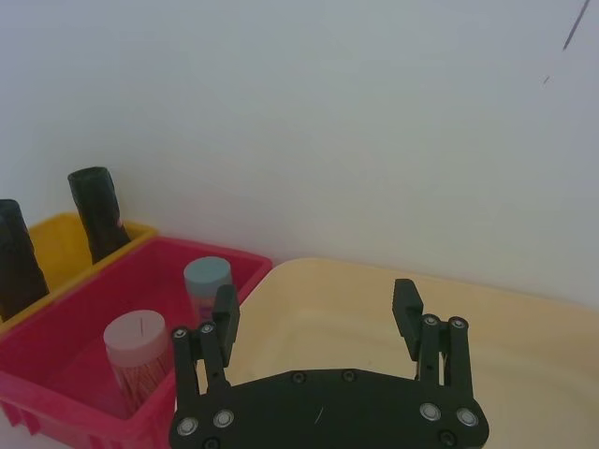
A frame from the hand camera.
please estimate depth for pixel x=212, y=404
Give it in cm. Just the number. 10.6
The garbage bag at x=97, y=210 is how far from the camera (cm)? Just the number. 44.1
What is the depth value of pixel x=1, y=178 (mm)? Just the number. 600
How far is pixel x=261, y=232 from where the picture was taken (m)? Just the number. 0.461
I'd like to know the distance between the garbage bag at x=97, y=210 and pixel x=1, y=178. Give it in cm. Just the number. 30.1
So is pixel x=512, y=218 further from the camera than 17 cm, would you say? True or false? True.
